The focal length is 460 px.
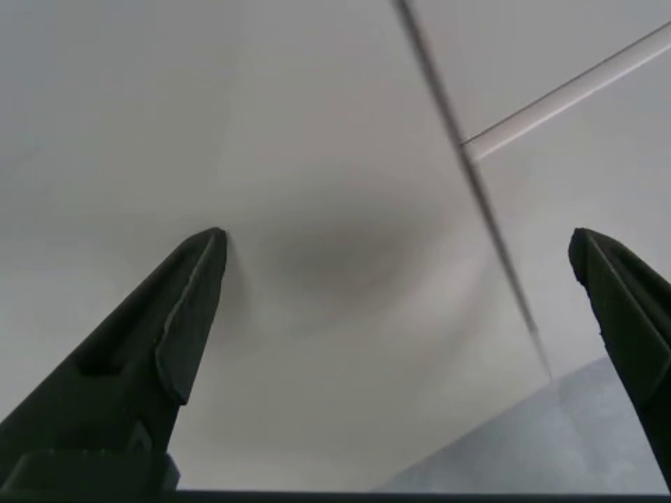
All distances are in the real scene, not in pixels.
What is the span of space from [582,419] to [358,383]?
0.415m

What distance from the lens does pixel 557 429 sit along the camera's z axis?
1.779 ft

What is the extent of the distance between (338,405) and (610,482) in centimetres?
41.9

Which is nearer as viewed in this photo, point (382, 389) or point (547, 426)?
point (382, 389)

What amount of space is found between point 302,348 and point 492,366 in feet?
0.572

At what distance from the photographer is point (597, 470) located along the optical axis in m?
0.505

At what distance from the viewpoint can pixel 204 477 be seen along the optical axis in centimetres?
29.1

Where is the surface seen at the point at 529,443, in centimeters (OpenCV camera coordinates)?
(24.0, 23.9, 55.1)

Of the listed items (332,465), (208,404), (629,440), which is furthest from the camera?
(629,440)

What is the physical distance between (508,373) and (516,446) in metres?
0.271

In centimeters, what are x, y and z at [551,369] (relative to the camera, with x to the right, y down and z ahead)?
(18.6, 10.2, 38.2)

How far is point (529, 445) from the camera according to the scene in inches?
21.67

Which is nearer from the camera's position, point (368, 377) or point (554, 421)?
point (368, 377)

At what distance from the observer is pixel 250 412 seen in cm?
24.3

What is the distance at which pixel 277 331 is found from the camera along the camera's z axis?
0.635 ft

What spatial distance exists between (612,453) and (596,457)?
0.019 m

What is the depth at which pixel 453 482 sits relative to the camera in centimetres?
57.7

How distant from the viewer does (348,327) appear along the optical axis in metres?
0.211

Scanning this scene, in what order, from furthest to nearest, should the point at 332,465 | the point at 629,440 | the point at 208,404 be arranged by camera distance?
the point at 629,440, the point at 332,465, the point at 208,404

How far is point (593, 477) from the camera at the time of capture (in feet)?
1.656

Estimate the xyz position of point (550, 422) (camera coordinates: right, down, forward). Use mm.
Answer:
(266, 212, 548)

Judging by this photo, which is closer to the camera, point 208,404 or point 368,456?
point 208,404

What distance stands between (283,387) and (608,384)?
0.481m
